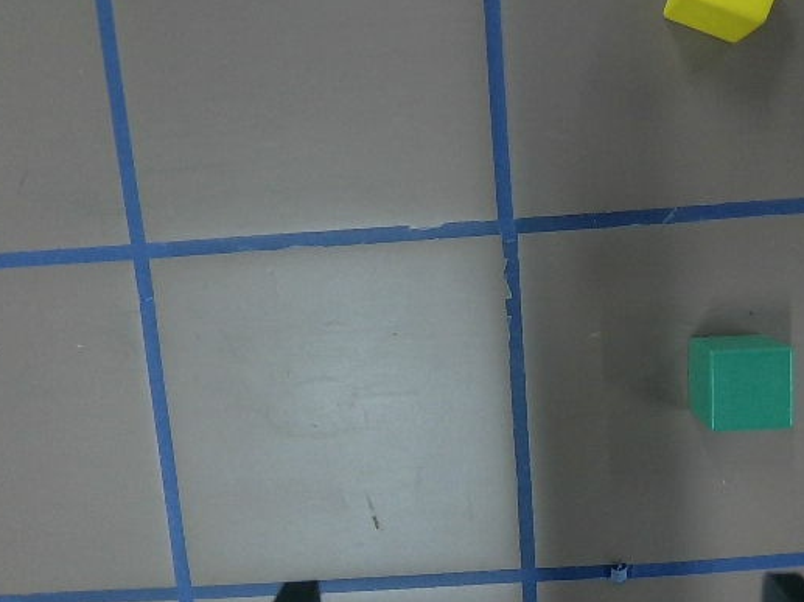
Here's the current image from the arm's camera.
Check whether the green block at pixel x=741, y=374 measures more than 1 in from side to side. Yes
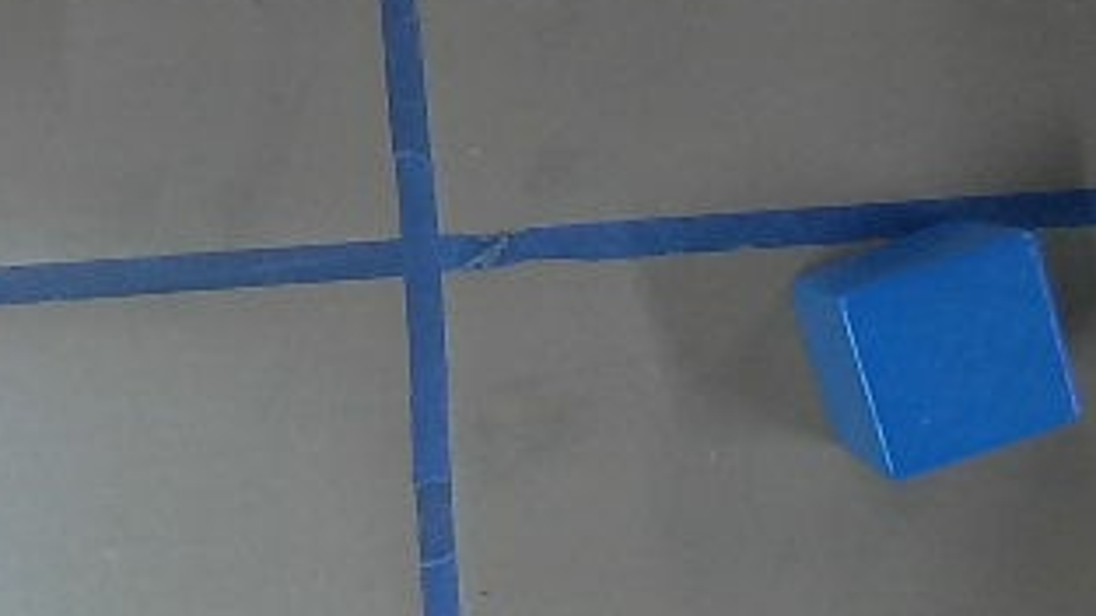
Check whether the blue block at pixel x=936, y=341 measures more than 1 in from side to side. Yes
